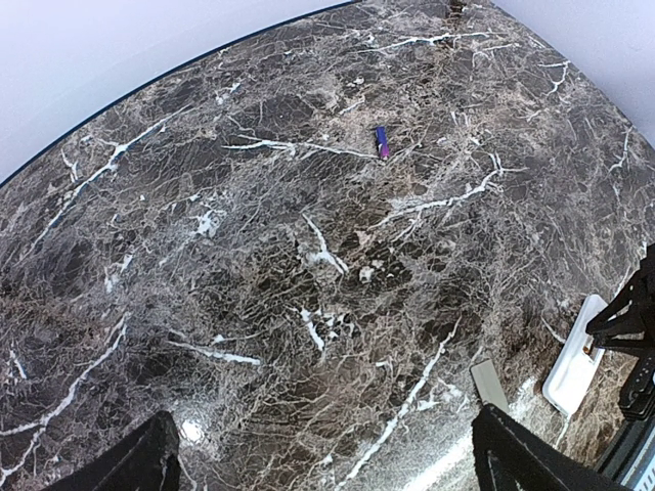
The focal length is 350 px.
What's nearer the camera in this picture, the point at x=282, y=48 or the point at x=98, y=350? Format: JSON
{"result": "point at x=98, y=350"}
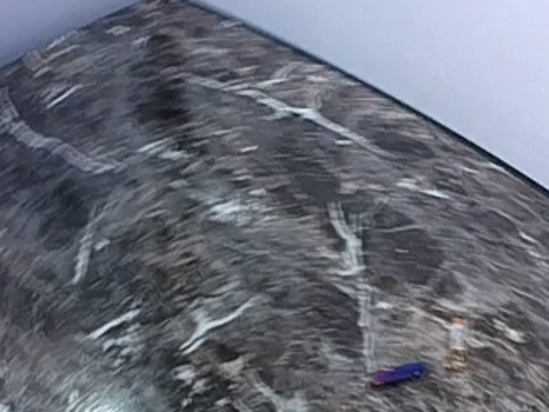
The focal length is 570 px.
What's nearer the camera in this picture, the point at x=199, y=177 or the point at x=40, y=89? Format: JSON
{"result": "point at x=199, y=177"}
